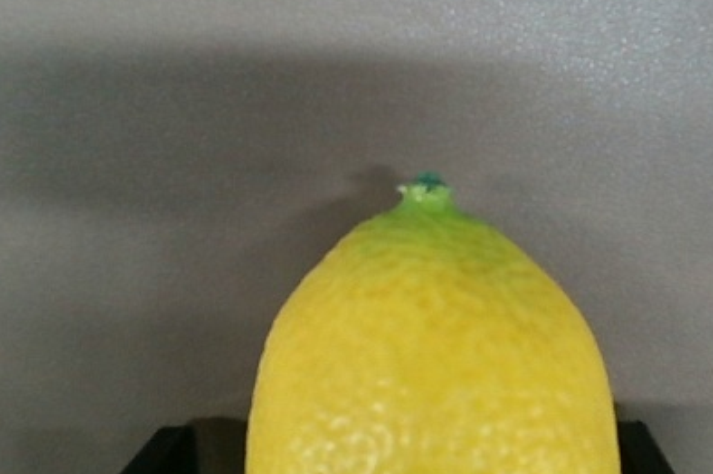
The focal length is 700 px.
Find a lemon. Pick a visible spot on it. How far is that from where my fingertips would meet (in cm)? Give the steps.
Where the fingertips would meet: at (405, 433), depth ≈ 16.4 cm
Lemon: at (433, 460), depth ≈ 8.8 cm
Ahead = object depth − fingertip depth = 8.8 − 16.4 = -7.6 cm
Right of the fingertips ≈ 0.9 cm
Down from the fingertips ≈ -2.4 cm
Distance = √(ahead² + right² + down²) = √((-7.6)² + 0.9² + (-2.4)²) = 8.0 cm
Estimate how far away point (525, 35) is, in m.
0.132
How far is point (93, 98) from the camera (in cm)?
13.1
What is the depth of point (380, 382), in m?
0.092
